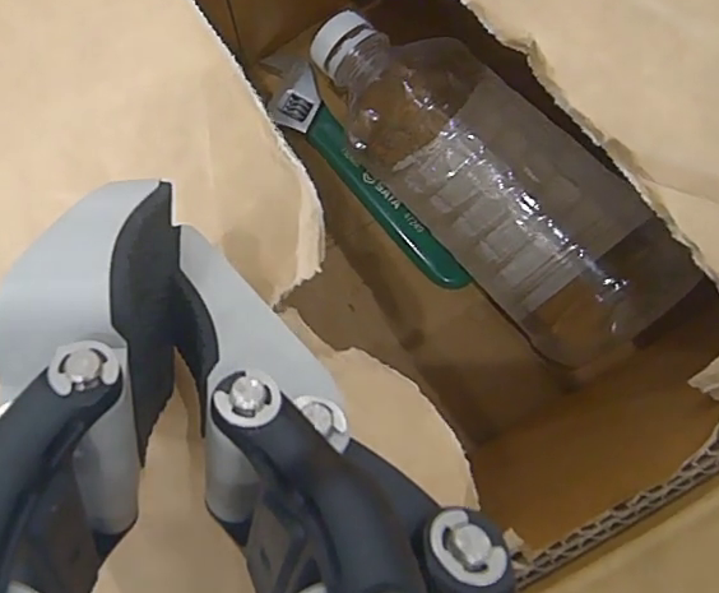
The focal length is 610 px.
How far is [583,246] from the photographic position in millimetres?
261

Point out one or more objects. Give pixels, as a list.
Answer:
- clear plastic bottle (501, 197)

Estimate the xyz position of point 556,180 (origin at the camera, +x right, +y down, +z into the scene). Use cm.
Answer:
(7.5, -4.6, 26.6)

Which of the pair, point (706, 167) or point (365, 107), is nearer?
point (706, 167)

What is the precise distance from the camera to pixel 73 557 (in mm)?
81

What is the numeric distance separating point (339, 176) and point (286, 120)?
41 mm

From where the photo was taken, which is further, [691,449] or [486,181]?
[486,181]

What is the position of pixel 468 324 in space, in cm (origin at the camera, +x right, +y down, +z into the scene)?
(4.8, 1.2, 31.1)

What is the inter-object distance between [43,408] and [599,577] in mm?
112

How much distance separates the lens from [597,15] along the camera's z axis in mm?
159

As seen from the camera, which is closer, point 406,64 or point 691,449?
point 691,449

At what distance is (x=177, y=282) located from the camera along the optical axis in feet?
0.362

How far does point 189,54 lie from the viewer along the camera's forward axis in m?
0.152

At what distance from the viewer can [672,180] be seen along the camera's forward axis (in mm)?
151

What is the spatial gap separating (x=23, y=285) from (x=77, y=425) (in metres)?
0.028

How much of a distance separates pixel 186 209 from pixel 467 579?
10.1cm

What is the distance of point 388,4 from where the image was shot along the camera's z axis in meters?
0.341

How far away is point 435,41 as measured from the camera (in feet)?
0.952
